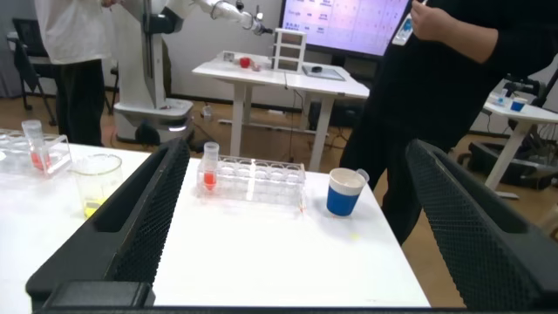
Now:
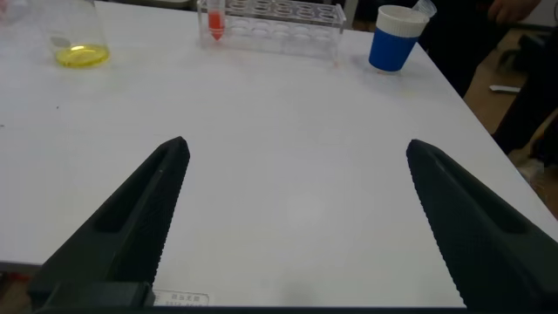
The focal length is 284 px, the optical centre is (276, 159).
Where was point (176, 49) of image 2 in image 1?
[177, 198]
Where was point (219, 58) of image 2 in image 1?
[210, 207]
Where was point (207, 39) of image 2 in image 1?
[202, 189]
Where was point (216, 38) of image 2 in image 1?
[209, 189]
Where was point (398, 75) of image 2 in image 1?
[349, 218]
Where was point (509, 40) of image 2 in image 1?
[463, 144]
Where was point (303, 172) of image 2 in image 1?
out of view
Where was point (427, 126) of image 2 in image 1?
[368, 269]
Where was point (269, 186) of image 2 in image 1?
out of view
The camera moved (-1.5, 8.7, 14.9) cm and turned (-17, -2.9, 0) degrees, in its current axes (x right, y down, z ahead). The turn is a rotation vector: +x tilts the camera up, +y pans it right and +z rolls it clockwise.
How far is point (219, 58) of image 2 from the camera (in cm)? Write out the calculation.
Match in image 1: (210, 207)
Lens distortion: small
Corrected for the turn = (210, 207) rotated by (17, 2.9, 0) degrees = (225, 122)
Shift in y = 122 - 58 = 64 px
Pixels from centre = 122 - 159 = -37 px
Depth = (focal length * move down - pixels from centre * move ahead) / shift = (284 * 8.7 - (-37) * 14.9) / 64 = (2470.8 - (-551.3)) / 64 = 3022.1 / 64 = 47.2 cm
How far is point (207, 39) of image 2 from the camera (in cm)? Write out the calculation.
Match in image 1: (202, 189)
Lens distortion: small
Corrected for the turn = (202, 189) rotated by (17, 2.9, 0) degrees = (216, 104)
Shift in y = 104 - 39 = 65 px
Pixels from centre = 104 - 159 = -55 px
Depth = (focal length * move down - pixels from centre * move ahead) / shift = (284 * 8.7 - (-55) * 14.9) / 65 = (2470.8 - (-819.5)) / 65 = 3290.3 / 65 = 50.6 cm
